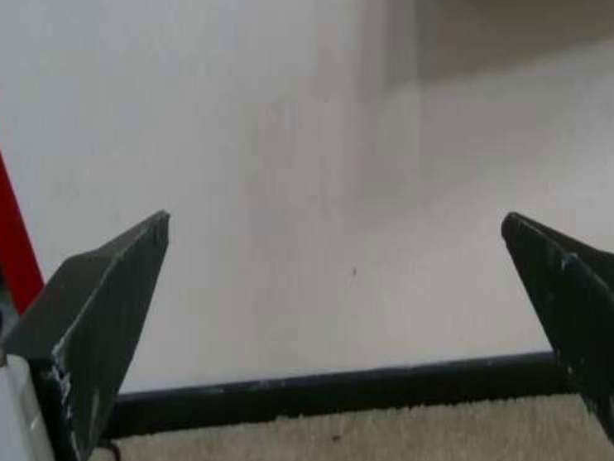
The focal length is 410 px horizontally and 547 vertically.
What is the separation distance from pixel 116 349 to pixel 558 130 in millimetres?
464

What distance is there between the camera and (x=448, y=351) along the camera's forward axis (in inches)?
20.75

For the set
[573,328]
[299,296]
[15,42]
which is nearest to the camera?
[573,328]

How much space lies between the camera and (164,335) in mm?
500

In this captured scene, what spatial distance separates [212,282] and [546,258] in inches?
16.14

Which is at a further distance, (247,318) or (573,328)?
(247,318)

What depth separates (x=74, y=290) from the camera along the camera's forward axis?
82 millimetres

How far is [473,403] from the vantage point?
1.793ft

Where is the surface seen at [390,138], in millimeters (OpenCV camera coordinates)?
(87, -71, 418)

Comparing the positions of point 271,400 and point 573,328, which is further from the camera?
point 271,400

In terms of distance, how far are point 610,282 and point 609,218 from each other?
0.477 m

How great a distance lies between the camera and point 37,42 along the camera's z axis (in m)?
0.371

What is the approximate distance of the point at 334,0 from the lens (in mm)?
366

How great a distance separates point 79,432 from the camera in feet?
0.250

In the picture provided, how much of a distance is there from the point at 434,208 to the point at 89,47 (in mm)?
372

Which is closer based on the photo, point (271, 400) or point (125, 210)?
point (125, 210)

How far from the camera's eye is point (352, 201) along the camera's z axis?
1.452 feet

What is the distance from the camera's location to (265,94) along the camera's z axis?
1.296ft

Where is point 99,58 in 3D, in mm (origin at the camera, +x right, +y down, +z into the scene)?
(-197, -123, 378)

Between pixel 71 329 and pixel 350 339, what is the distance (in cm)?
46.0

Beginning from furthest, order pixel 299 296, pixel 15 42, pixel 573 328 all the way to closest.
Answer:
1. pixel 299 296
2. pixel 15 42
3. pixel 573 328

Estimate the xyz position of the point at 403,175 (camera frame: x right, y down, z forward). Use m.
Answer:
(0.103, -0.044, 0.434)

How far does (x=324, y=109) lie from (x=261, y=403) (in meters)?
0.303
